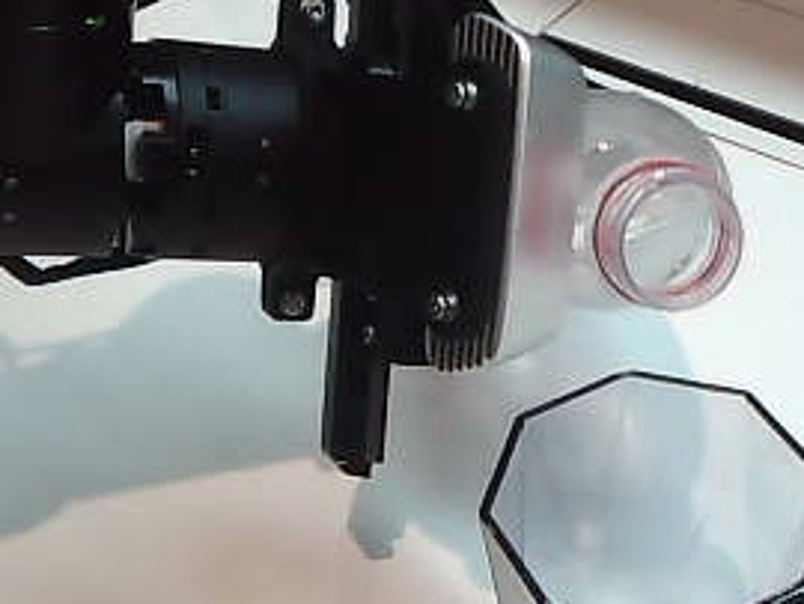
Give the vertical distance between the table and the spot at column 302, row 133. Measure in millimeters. 156 mm
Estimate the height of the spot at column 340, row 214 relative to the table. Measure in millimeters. 144 mm
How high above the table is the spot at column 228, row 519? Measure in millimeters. 0 mm
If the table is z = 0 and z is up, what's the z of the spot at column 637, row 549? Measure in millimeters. 42 mm
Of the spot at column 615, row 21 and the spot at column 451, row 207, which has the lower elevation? The spot at column 615, row 21
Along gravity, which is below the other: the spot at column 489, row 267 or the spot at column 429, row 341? The spot at column 429, row 341
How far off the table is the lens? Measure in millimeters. 355 mm
